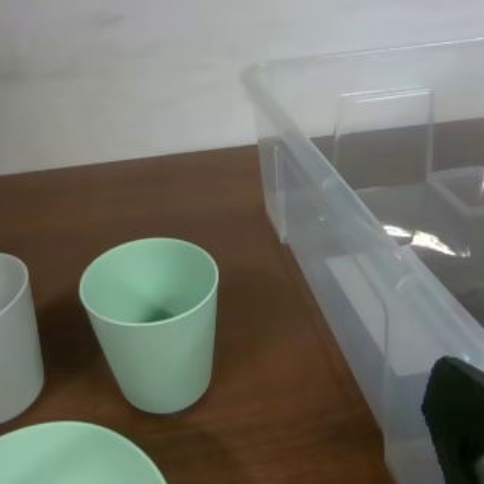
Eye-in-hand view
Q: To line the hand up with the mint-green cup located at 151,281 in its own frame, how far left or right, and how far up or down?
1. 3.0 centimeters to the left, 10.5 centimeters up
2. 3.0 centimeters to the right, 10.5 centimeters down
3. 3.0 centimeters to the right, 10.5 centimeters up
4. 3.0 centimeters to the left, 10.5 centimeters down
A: 4.
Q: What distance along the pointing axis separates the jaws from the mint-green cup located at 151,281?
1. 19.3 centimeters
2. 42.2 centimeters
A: 1.
